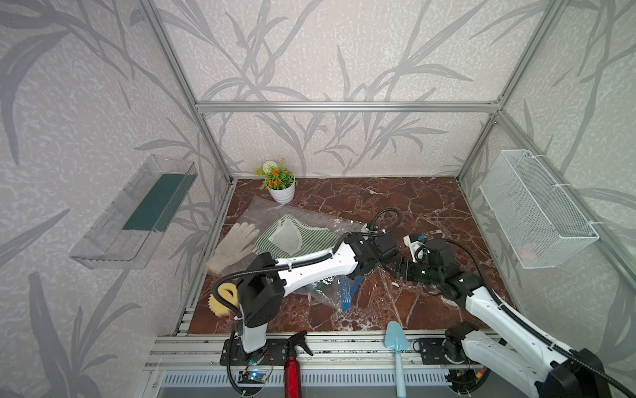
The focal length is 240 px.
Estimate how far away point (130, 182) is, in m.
0.677
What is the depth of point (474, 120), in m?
1.032
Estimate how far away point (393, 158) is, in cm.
119.4
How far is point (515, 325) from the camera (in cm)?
47.9
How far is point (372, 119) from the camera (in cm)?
103.2
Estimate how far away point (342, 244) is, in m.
0.562
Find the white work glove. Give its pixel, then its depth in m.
(240, 234), 1.016 m
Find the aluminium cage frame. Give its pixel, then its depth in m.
(163, 355), 0.763 m
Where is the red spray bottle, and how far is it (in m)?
(292, 370), 0.695 m
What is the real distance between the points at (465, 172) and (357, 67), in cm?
74.7
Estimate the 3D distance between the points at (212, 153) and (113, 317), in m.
0.698
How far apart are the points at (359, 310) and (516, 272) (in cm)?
61.1
